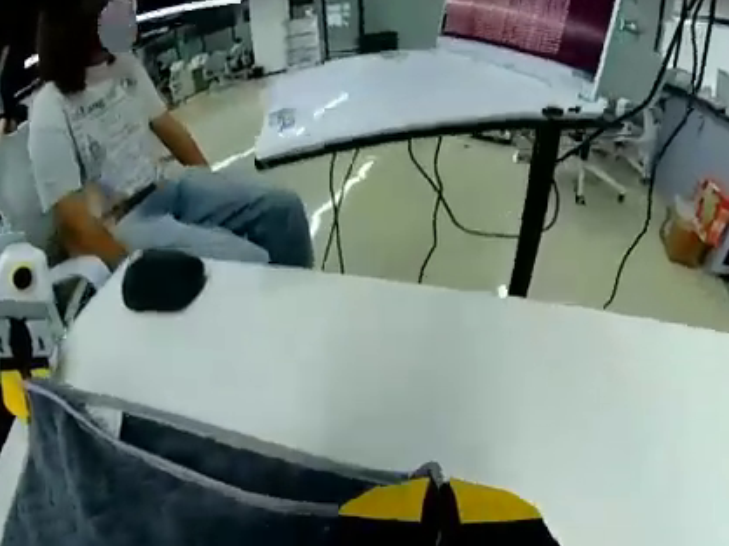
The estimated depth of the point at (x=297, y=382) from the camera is 8.6 inches.
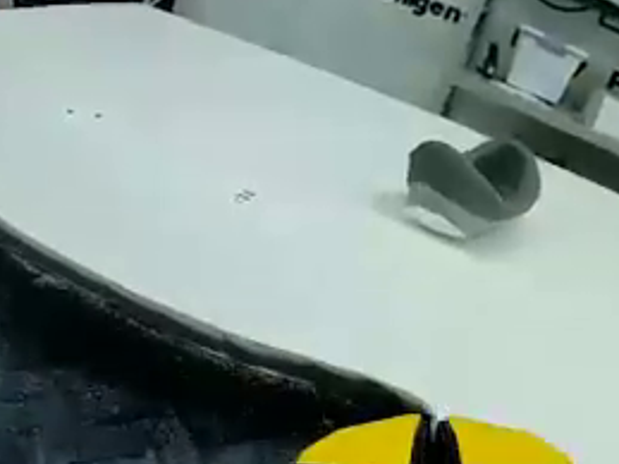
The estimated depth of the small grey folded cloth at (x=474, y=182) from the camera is 18.0 inches.
